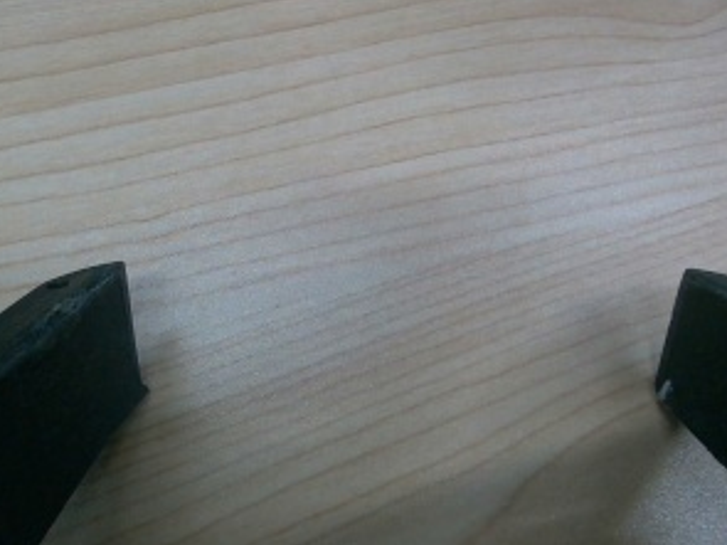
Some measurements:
State how much farther from the camera the point at <358, 43> is than the point at <131, 250>. Answer in a sentence. -> The camera's distance to the point at <358, 43> is greater than its distance to the point at <131, 250> by 0.026 meters.
does the point at <540, 20> sit further than 0.3 meters away from the lens
Reply YES or NO. -> NO
Find the depth of the point at <358, 385>. Answer in a sentence. -> The camera sees the point at <358, 385> at a depth of 0.102 meters.
